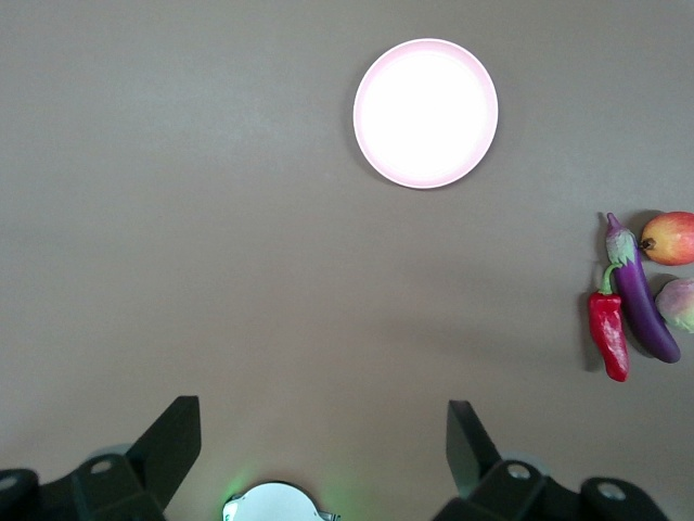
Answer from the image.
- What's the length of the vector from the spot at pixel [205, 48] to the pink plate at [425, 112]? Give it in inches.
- 12.9 inches.
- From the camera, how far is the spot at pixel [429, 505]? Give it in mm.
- 718 millimetres.
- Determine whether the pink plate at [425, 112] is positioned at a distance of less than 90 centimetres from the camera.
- Yes.
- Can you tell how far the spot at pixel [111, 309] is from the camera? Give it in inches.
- 26.6 inches.
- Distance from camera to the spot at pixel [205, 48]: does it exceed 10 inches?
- Yes.
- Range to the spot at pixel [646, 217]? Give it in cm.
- 61.6 centimetres.
